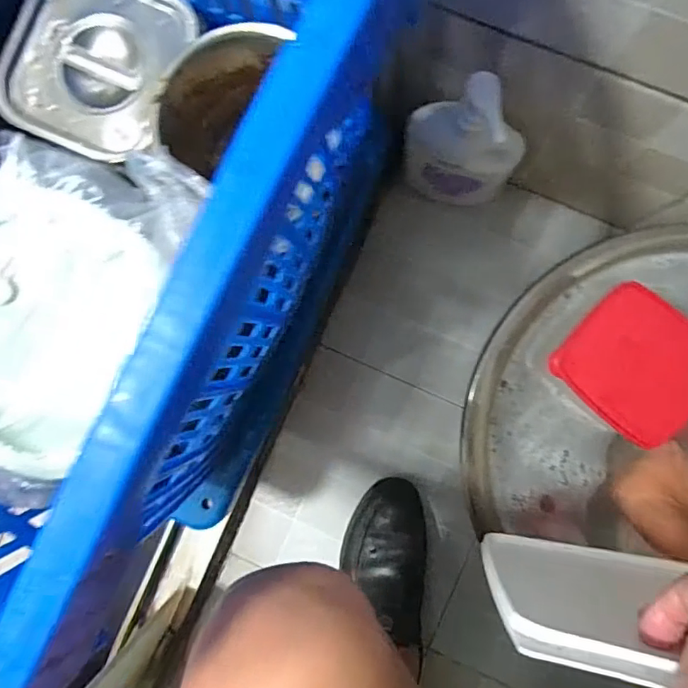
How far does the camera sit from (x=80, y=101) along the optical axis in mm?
409

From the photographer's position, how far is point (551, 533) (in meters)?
0.540

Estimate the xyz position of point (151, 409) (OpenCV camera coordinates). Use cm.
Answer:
(-6.3, 2.1, 17.6)

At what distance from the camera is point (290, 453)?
70.5 centimetres

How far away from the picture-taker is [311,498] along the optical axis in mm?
705

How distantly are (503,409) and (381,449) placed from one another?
204 mm

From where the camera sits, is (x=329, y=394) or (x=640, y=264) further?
(x=329, y=394)

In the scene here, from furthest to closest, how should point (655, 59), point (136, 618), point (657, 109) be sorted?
point (136, 618)
point (657, 109)
point (655, 59)

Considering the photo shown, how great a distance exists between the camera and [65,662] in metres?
0.195

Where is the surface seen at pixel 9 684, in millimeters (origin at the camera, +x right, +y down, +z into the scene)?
(-110, 112, 181)

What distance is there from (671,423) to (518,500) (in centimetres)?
16.6

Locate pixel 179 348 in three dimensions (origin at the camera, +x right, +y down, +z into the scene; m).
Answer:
(-0.054, 0.002, 0.174)

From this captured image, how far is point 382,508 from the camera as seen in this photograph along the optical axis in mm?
665

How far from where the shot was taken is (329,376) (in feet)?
2.297

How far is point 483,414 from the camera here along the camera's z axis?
546mm

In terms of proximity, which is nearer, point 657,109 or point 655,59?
point 655,59

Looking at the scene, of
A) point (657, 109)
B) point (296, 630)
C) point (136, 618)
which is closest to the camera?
point (296, 630)

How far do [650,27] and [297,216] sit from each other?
0.269 m

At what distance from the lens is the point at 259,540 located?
2.298 ft

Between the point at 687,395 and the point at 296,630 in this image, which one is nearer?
the point at 296,630

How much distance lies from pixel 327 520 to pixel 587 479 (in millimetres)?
329

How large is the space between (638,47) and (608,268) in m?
0.230

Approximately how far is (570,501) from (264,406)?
1.095ft
